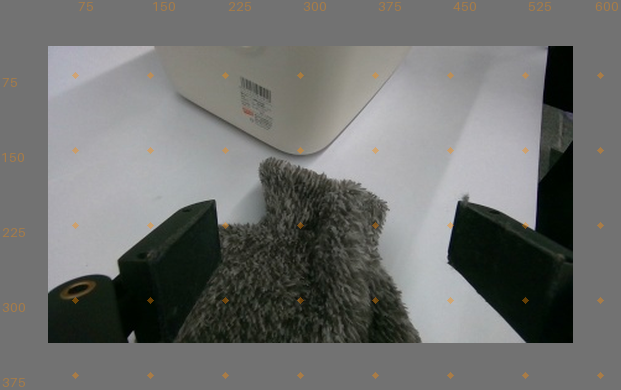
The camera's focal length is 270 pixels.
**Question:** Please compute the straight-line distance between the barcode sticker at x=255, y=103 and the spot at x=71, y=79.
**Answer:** 0.206 meters

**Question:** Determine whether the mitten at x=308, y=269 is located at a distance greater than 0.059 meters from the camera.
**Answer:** yes

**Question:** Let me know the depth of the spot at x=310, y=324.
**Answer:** 0.099 meters

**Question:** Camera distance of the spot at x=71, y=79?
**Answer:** 0.254 meters

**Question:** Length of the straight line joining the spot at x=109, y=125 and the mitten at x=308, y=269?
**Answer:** 0.221 meters

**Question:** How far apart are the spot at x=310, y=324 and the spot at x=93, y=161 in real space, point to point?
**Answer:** 0.212 meters

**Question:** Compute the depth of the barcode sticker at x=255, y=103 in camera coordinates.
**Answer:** 0.186 meters

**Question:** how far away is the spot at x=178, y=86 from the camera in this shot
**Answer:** 0.229 meters

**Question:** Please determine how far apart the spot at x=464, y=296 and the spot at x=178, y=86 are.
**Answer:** 0.273 meters

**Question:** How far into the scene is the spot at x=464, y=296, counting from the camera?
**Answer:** 0.174 meters

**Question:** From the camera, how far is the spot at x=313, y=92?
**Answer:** 0.161 meters

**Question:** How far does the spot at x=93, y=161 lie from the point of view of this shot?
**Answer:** 0.205 meters

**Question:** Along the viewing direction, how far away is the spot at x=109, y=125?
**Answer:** 0.227 meters

